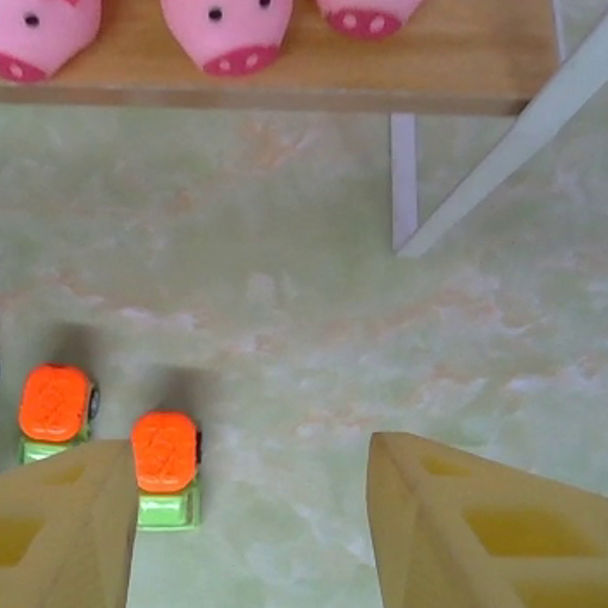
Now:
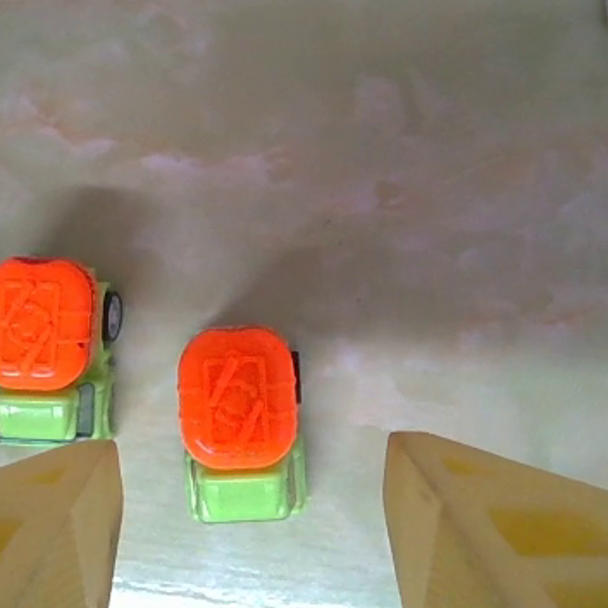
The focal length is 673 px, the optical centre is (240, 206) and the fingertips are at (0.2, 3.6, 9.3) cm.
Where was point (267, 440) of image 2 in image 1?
[176, 475]
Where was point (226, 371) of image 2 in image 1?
[157, 434]
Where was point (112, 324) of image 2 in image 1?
[93, 408]
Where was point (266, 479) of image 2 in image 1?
[174, 500]
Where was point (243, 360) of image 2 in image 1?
[167, 429]
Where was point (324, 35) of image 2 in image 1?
[234, 245]
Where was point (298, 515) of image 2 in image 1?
[194, 533]
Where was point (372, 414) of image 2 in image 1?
[244, 474]
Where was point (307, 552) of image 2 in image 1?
[198, 560]
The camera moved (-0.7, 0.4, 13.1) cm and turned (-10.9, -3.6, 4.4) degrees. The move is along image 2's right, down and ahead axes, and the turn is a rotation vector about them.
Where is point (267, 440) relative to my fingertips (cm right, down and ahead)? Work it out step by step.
Same point in image 1: (176, 475)
Lens distortion: small
Corrected for the turn = (176, 475) rotated by (10.9, 3.6, -4.4) degrees = (236, 337)
Parallax in y = 337 − 440 = -103 px
Pixels from centre = 337 − 206 = 131 px
Depth = (focal length × move down − pixels from centre × move ahead) / parallax = (673 × 0.4 − 131 × 13.1) / (-103) = (269.2 − 1716.1) / (-103) = -1446.9 / (-103) = 14.0 cm
Right of the camera = (x − centre x) × depth / focal length = (267 − 240) × 14.0 / 673 = 0.6 cm
Down from the camera = (y − centre y) × depth / focal length = (440 − 206) × 14.0 / 673 = 4.9 cm
Offset = (right, down, depth) − fingertips = (0.6, 4.9, 14.0) − (0.2, 3.6, 9.3) = (0.4, 1.3, 4.7) cm
Between the fingers? no
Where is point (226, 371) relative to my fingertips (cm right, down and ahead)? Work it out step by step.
Same point in image 1: (157, 434)
Lens distortion: small
Corrected for the turn = (157, 434) rotated by (10.9, 3.6, -4.4) degrees = (215, 301)
Parallax in y = 301 − 371 = -70 px
Pixels from centre = 301 − 206 = 95 px
Depth = (focal length × move down − pixels from centre × move ahead) / parallax = (673 × 0.4 − 95 × 13.1) / (-70) = (269.2 − 1244.5) / (-70) = -975.3 / (-70) = 13.9 cm
Right of the camera = (x − centre x) × depth / focal length = (226 − 240) × 13.9 / 673 = -0.3 cm
Down from the camera = (y − centre y) × depth / focal length = (371 − 206) × 13.9 / 673 = 3.4 cm
Offset = (right, down, depth) − fingertips = (-0.3, 3.4, 13.9) − (0.2, 3.6, 9.3) = (-0.5, -0.2, 4.6) cm
Between the fingers? no
